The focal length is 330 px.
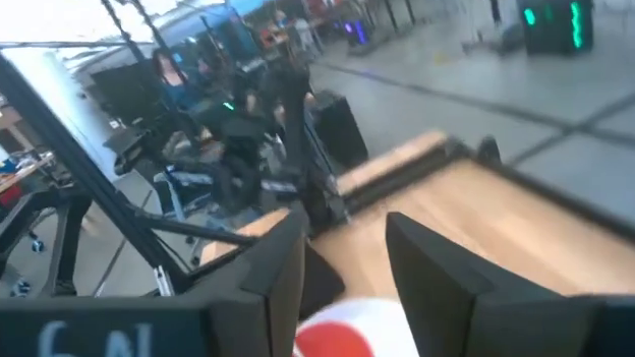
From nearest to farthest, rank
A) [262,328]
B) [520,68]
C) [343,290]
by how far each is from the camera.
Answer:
[262,328], [343,290], [520,68]

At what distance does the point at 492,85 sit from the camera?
9.563 feet

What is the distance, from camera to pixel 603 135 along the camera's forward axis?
1805mm

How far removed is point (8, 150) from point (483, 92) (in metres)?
5.039

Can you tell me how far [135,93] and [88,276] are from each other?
5.727ft

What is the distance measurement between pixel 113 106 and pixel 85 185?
90.55 inches

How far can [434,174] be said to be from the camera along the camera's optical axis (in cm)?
77.5

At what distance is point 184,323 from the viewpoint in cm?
3.5

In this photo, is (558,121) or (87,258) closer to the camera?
(558,121)

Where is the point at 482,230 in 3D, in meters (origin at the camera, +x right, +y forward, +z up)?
(0.286, 0.576, -0.090)

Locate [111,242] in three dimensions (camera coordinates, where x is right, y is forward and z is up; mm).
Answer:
(-2148, 3449, -668)

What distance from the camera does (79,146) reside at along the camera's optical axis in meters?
0.587

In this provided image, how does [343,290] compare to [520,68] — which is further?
[520,68]

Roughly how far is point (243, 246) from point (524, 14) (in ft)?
11.895

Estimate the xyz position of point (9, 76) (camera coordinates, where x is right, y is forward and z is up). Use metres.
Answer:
(-0.460, 0.493, 0.152)

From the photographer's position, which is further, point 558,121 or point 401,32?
point 401,32

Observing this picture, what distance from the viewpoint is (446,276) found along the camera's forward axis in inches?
2.75

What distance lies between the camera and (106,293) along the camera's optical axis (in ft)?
8.516

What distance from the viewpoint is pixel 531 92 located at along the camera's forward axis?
2541 mm

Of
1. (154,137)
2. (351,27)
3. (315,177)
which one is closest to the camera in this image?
(315,177)

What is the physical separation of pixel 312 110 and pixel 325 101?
0.570ft

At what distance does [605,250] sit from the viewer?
45.7 centimetres

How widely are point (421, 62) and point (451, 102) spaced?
160.6 centimetres
